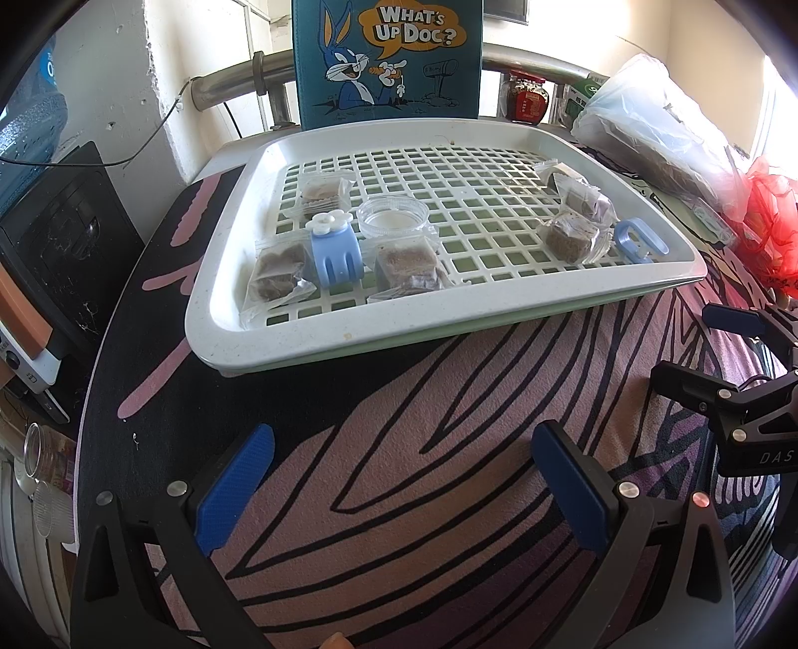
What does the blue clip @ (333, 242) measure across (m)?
0.020 m
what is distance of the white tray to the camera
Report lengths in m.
0.228 m
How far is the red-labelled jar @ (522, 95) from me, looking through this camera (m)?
0.369 m
